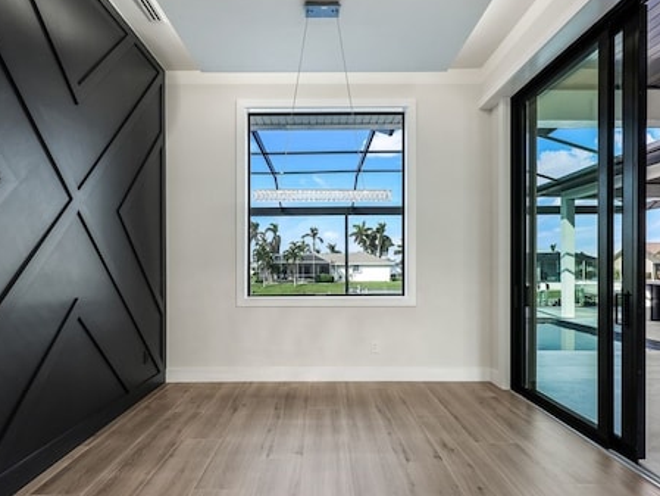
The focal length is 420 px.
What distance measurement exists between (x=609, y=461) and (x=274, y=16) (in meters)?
4.04

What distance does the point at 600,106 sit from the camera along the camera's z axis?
3.05m

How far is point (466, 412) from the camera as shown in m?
3.54

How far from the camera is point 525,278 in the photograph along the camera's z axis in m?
4.21

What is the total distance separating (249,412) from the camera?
3531mm

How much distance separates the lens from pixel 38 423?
2.40 m

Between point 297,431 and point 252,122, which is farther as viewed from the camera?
point 252,122

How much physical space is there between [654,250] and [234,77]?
12549 millimetres

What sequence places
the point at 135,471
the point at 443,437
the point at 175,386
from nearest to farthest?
the point at 135,471, the point at 443,437, the point at 175,386

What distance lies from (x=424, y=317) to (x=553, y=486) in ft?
7.81

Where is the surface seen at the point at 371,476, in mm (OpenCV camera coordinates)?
(241, 1350, 2408)

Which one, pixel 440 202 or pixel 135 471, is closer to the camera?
pixel 135 471

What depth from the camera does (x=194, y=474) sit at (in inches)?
95.5

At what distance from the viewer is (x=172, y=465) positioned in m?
2.54

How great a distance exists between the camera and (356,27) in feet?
12.0

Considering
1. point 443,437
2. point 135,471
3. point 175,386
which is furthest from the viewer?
point 175,386

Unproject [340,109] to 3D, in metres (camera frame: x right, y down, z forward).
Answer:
(0.11, -1.53, 4.75)

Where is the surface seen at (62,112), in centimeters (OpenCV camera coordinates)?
(-176, -88, 275)

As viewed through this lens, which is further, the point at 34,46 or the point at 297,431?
the point at 297,431

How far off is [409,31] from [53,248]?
3.29 meters

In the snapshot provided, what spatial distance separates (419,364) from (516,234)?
1.70m

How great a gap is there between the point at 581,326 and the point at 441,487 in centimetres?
185

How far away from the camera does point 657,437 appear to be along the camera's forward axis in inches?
117
